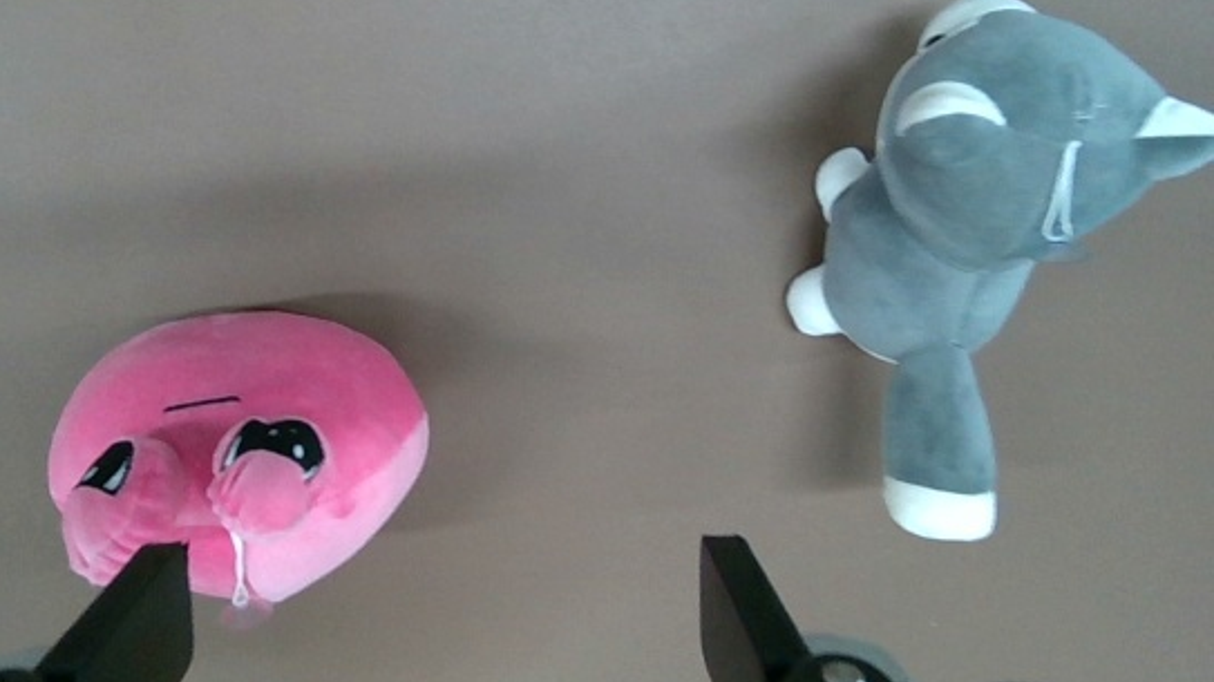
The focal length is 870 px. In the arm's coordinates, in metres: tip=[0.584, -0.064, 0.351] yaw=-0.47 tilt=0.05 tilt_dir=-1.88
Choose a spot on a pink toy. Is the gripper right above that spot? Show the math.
Pink toy: pixel (238, 452)
Spot straight below the gripper: (474, 241)
Offset right in the picture ≈ -0.096 m
Offset up in the picture ≈ -0.057 m
Picture right, in the arm's axes = (cos(yaw), sin(yaw)) = (cos(-0.47), sin(-0.47)) = (0.892, -0.453)
Picture up, in the arm's axes = (-sin(yaw), cos(yaw)) = (0.453, 0.892)
Move = offset right * picture right + offset up * picture up = -0.096 * (0.892, -0.453) + (-0.057) * (0.453, 0.892) = (-0.111, -0.007) m
Target = tip + move = (0.584, -0.064) + (-0.111, -0.007) = (0.473, -0.071) m
Distance to move = sqrt((-0.111)^2 + (-0.007)^2) = 0.111 m
Lined up (within 0.02 m)? 0.111 >= 0.02, so no
